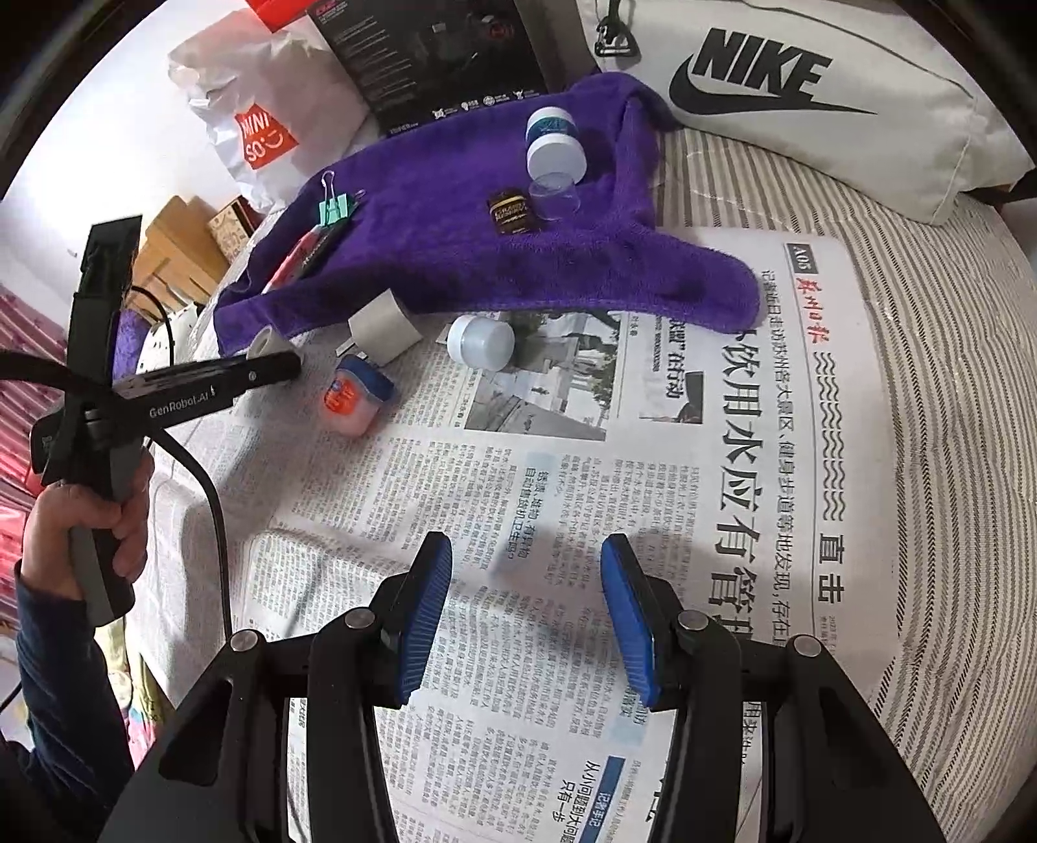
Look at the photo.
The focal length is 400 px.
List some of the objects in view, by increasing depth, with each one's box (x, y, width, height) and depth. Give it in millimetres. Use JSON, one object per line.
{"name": "newspaper", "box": [130, 229, 766, 614], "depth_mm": 124}
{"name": "white cylindrical container", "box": [447, 315, 68, 57], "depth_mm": 163}
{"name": "white cylindrical container", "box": [526, 106, 61, 78], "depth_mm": 185}
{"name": "purple towel", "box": [214, 73, 546, 280], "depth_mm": 238}

